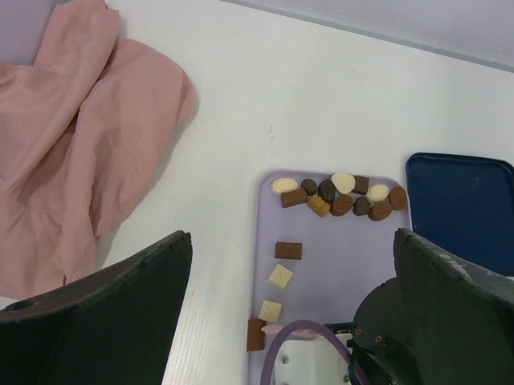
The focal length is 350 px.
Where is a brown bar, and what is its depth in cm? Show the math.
Pixel: (287, 250)
Endpoints: (275, 251), (301, 251)
Size in the image = 301 − 275 = 26 px
Real size ≈ 3.5 cm
Distance from the camera = focal length × real size / size in the image = 350 × 3.5 / 26 = 47.1 cm
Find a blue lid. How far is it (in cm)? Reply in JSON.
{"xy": [467, 200], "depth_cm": 52.8}
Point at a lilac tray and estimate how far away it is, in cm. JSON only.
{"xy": [346, 265], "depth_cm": 46.8}
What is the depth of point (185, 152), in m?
0.50
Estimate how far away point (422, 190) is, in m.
0.52
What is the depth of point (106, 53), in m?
0.50
